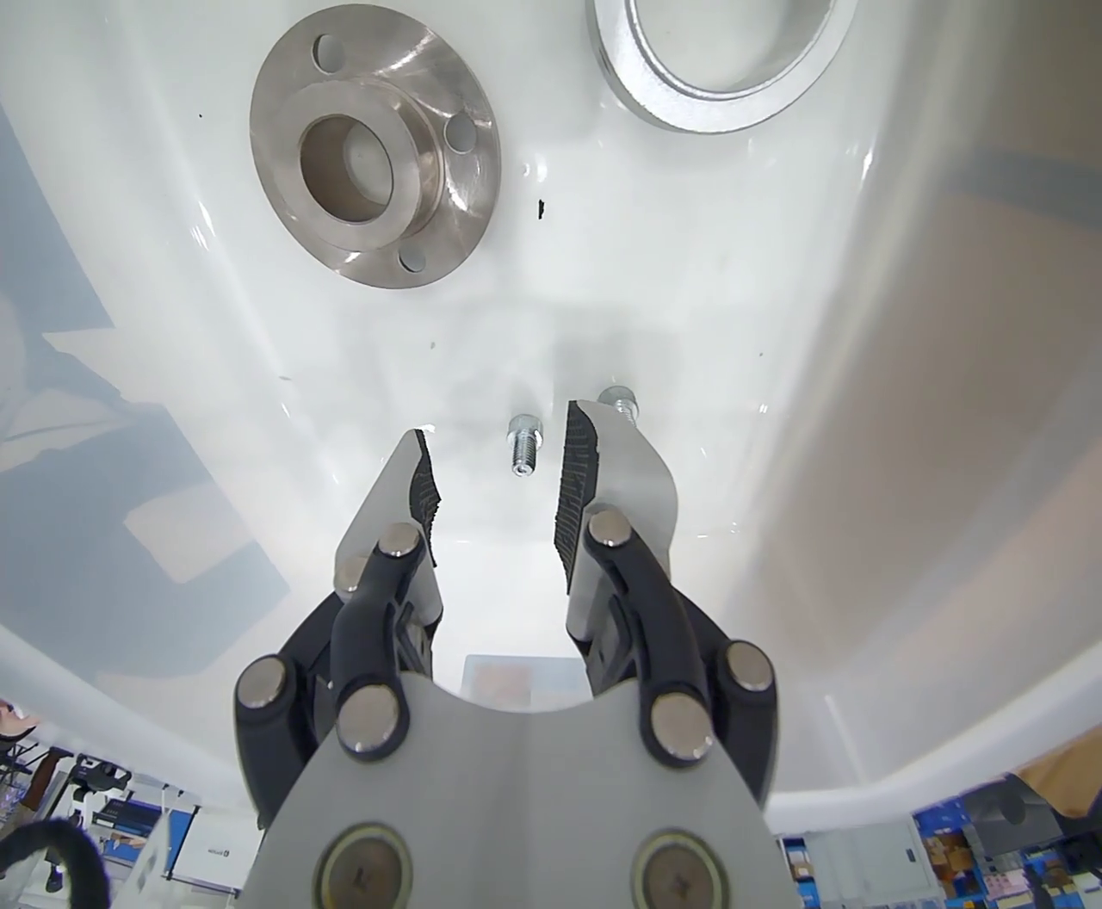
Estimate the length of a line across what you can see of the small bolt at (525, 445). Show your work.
True size ≈ 2.2 cm
Edges: (525, 414), (525, 476)
Apparent size = 476 - 414 = 62 px
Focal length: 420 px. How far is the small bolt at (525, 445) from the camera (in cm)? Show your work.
Distance from the camera = focal length × true size / apparent size = 420 × 2.2 / 62 = 14.9 cm
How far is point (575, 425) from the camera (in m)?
0.115
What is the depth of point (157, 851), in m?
2.908
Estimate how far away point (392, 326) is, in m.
0.126
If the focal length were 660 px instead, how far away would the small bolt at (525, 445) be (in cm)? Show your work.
Distance from the camera = focal length × true size / apparent size = 660 × 2.2 / 62 = 23.4 cm
